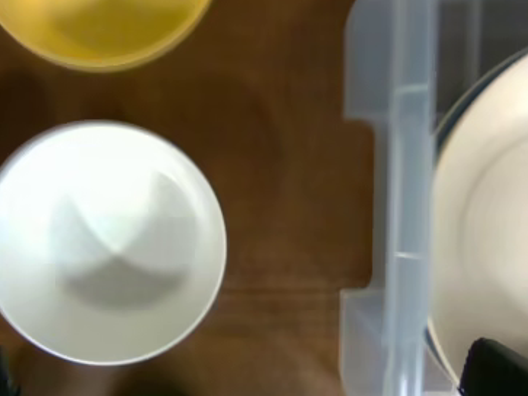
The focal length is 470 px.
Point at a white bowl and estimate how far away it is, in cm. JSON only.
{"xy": [101, 242], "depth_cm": 27.7}
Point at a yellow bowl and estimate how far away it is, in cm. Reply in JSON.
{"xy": [98, 0], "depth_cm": 26.2}
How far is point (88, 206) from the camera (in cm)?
27.4
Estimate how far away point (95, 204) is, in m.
0.274
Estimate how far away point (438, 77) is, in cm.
27.4
